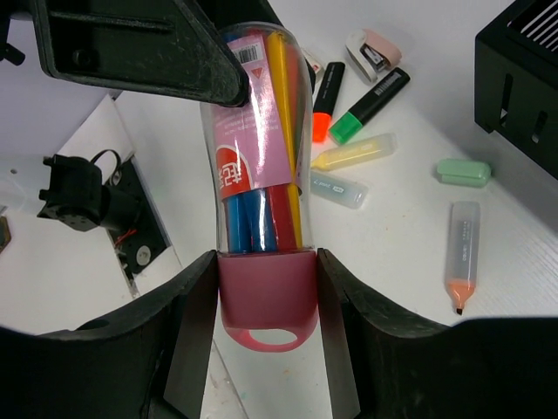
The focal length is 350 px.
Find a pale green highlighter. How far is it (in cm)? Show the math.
Pixel: (456, 172)
Edge pixels: (462, 185), (465, 159)
Apparent size = √((465 - 462)² + (185 - 159)²) = 26 px
Real size ≈ 2.4 cm
Distance from the camera = focal length · real size / apparent size = 350 · 2.4 / 26 = 32.3 cm
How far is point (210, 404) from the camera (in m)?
0.41
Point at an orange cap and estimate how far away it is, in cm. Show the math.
Pixel: (323, 120)
Edge pixels: (322, 113), (322, 141)
Apparent size = 141 - 113 = 28 px
Real size ≈ 3.5 cm
Distance from the camera = focal length · real size / apparent size = 350 · 3.5 / 28 = 43.8 cm
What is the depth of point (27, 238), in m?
0.71
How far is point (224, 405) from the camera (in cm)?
39.7
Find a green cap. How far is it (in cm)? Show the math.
Pixel: (347, 126)
Edge pixels: (334, 139), (355, 118)
Apparent size = √((355 - 334)² + (139 - 118)²) = 30 px
Real size ≈ 3.4 cm
Distance from the camera = focal length · real size / apparent size = 350 · 3.4 / 30 = 39.7 cm
